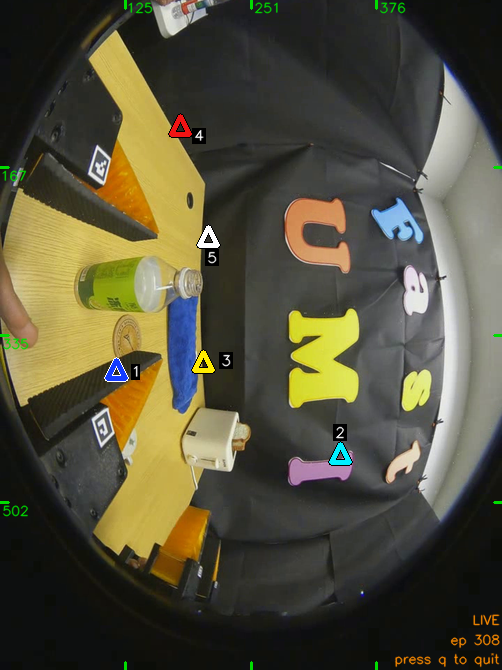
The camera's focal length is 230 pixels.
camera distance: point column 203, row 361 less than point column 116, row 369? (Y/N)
N
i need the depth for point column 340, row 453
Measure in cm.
70.1 centimetres
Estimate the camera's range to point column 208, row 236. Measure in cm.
69.6 centimetres
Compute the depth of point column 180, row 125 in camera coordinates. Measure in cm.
46.8 centimetres
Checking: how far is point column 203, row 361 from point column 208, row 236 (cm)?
43.2 centimetres
